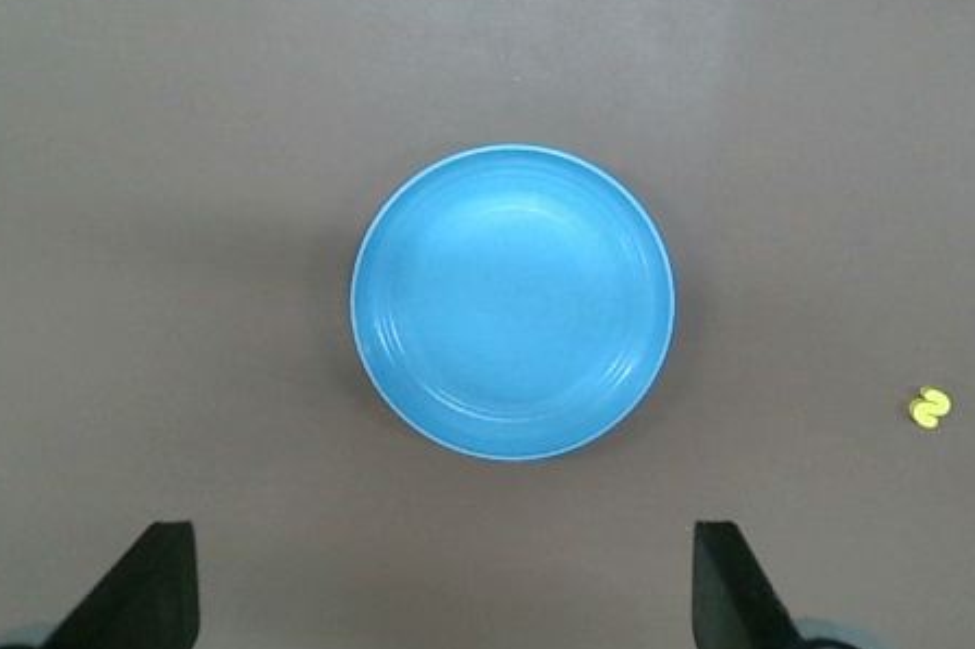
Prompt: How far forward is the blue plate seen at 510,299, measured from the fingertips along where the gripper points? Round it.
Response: Roughly 0.37 metres

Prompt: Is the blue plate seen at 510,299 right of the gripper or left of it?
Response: Right

